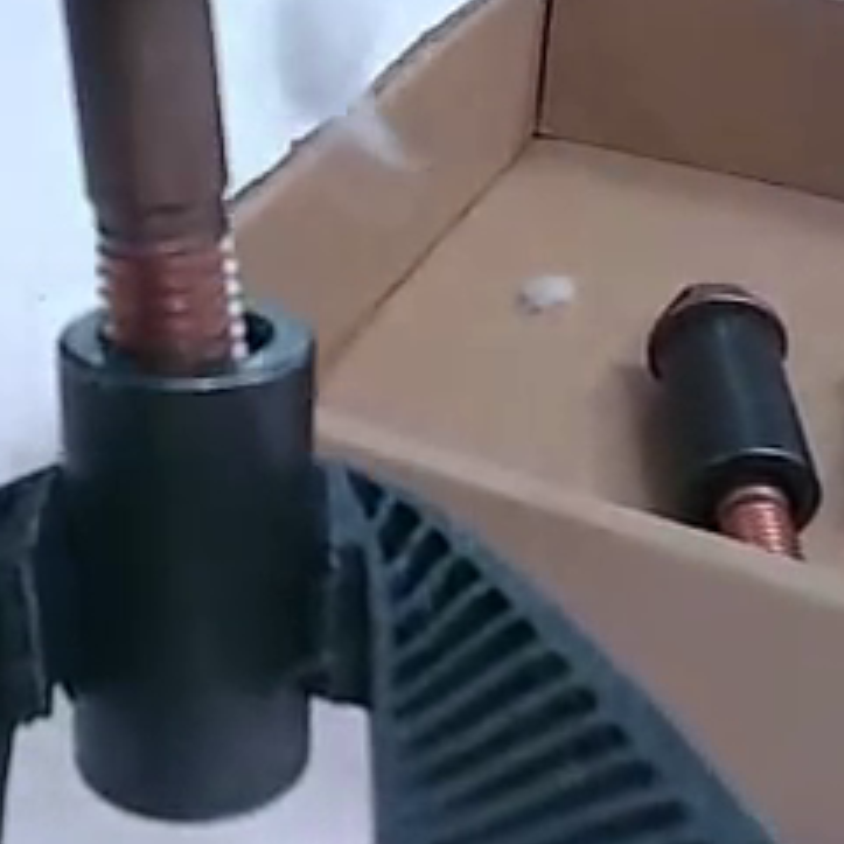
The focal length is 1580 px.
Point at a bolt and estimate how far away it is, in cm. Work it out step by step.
Pixel: (747, 478)
Endpoints: (675, 436), (795, 409)
Size in the image = √((795 − 675)² + (436 − 409)²) = 123 px
Real size ≈ 1.6 cm
Distance = focal length × real size ÷ size in the image = 1580 × 1.6 ÷ 123 = 20.6 cm
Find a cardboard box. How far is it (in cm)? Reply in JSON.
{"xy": [632, 124], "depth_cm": 30.6}
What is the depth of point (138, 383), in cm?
11.1
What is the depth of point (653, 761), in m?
0.094
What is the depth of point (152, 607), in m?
0.116
